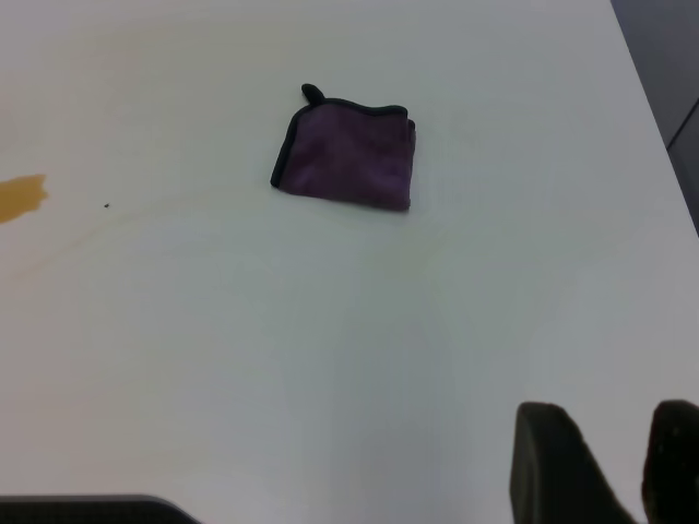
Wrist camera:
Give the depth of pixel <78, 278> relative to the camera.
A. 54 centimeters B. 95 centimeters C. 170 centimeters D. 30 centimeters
A.
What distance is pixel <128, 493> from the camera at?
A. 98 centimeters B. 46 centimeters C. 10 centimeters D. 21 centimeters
B.
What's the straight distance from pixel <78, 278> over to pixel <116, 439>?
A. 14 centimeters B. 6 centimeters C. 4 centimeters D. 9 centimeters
A.
